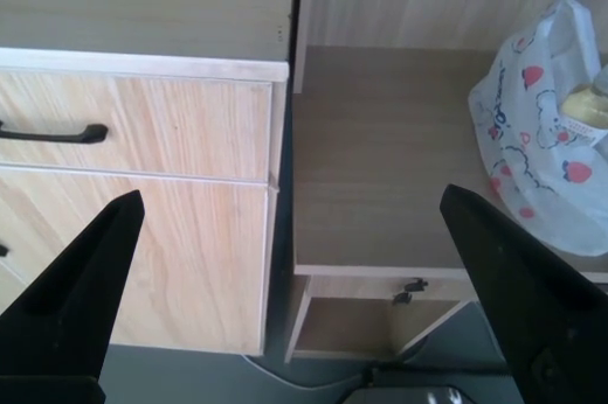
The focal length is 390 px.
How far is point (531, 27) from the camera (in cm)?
49.2
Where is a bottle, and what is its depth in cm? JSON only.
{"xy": [594, 106], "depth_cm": 45.0}
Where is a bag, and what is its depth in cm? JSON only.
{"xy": [560, 187], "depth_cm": 45.9}
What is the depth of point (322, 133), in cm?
61.6
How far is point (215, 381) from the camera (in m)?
1.070
